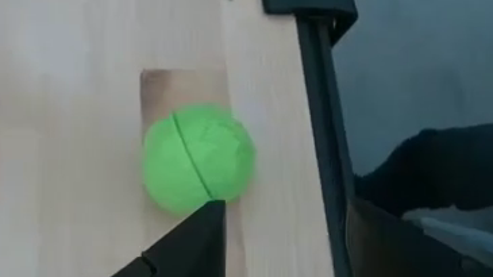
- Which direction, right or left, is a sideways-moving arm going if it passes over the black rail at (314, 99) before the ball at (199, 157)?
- Left.
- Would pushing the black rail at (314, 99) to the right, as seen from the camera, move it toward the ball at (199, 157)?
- No.
